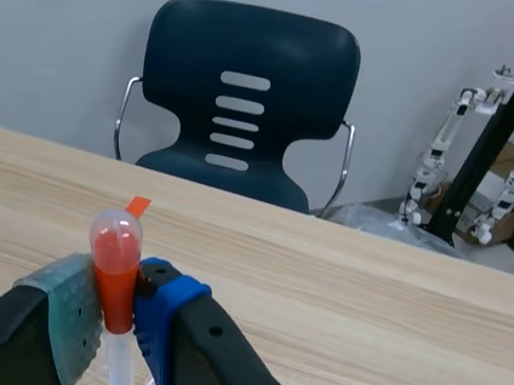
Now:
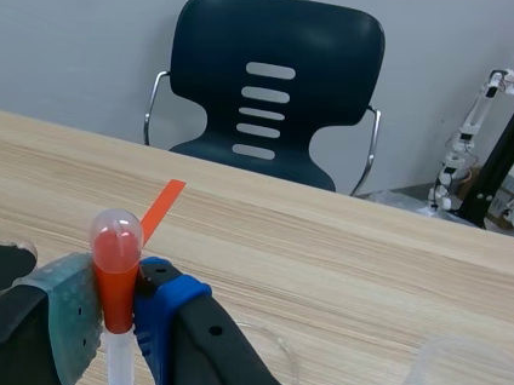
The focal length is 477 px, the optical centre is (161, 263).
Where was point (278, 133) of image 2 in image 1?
[252, 144]
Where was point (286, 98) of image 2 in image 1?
[261, 109]
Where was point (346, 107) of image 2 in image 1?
[320, 120]
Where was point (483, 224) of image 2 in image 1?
[451, 240]
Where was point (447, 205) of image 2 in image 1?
[417, 219]
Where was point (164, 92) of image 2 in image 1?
[136, 98]
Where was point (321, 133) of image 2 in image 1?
[295, 146]
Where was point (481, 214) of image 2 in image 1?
[450, 230]
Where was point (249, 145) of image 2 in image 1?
[222, 155]
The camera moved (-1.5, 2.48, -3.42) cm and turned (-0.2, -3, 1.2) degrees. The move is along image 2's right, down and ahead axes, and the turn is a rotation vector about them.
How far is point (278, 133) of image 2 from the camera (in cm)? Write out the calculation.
Match in image 1: (252, 144)
Lens distortion: small
With the camera's turn undone = (252, 144) rotated by (0.2, 3, -1.2) degrees = (276, 139)
Disparity in y = 139 - 133 = 6 px, too small to triangulate
Depth: about 117.5 cm
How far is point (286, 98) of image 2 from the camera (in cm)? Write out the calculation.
Match in image 1: (261, 109)
Lens distortion: small
With the camera's turn undone = (261, 109) rotated by (0.2, 3, -1.2) degrees = (284, 103)
Disparity in y = 103 - 98 = 5 px, too small to triangulate
Depth: about 108.9 cm
